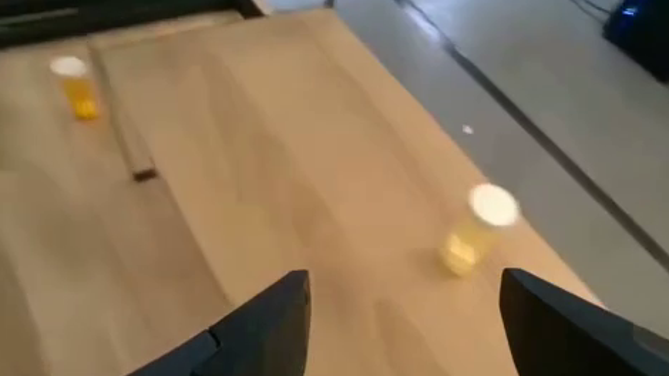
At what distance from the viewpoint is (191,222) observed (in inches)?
10.76

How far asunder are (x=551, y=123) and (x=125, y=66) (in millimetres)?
1961

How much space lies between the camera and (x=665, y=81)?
2.297 metres

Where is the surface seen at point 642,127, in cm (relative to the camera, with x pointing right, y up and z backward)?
(143.0, 28.3, -204.0)

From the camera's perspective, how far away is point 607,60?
2325mm

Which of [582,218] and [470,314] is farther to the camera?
[582,218]

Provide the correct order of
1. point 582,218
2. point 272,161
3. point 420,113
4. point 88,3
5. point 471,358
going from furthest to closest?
point 582,218 > point 88,3 > point 420,113 > point 272,161 > point 471,358

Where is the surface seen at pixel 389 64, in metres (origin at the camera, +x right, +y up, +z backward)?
(0.244, 0.539, -2.034)

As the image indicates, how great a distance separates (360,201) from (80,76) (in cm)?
32.5

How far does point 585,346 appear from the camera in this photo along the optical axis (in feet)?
0.224

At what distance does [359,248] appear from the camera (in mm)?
280

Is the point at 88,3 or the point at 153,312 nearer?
the point at 153,312

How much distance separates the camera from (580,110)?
6.703 feet

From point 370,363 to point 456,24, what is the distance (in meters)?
2.339

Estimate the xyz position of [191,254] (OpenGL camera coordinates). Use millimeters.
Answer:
(-128, -60, -423)

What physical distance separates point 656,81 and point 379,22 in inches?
58.11

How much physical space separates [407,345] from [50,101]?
1.513 ft

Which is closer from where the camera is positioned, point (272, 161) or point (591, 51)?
point (272, 161)

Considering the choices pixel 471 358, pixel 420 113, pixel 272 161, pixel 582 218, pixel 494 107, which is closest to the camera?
pixel 471 358

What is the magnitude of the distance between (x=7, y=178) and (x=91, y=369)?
0.680 feet

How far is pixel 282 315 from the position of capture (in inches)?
3.17

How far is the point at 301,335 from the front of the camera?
9.2 cm

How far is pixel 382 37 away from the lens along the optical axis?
2151 mm
